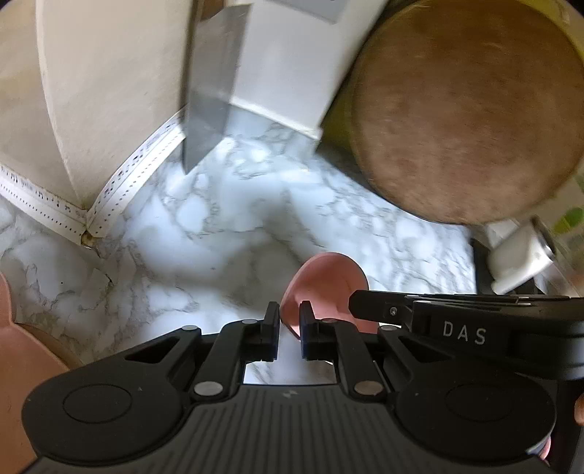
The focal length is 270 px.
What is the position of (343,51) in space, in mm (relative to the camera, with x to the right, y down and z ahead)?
(60, -212, 243)

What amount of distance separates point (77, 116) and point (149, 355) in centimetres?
14.6

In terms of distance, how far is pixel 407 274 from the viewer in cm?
34.9

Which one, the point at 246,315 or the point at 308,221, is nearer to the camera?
the point at 246,315

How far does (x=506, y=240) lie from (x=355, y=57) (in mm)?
415

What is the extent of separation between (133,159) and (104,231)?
0.07 metres

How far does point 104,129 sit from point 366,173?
325mm

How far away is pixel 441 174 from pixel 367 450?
0.38 m

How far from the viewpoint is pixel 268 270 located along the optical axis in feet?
0.93

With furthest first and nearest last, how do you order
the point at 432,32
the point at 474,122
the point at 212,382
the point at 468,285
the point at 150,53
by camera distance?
the point at 468,285
the point at 474,122
the point at 432,32
the point at 150,53
the point at 212,382

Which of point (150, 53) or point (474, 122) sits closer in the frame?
point (150, 53)

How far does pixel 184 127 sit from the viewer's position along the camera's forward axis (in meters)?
0.27

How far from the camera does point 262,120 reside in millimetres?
334

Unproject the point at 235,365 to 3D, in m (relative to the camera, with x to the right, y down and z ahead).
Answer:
(-0.015, 0.035, 0.071)

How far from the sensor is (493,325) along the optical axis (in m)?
0.07

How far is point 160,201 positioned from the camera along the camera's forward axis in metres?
0.28

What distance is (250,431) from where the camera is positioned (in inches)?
1.78

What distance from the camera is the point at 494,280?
413 millimetres

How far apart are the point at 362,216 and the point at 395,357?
1.032ft

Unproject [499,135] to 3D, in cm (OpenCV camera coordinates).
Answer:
(27.0, -13.7, 25.2)

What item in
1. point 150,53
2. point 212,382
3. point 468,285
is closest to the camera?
point 212,382

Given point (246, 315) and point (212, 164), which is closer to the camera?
point (246, 315)

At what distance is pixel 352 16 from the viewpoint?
0.677ft
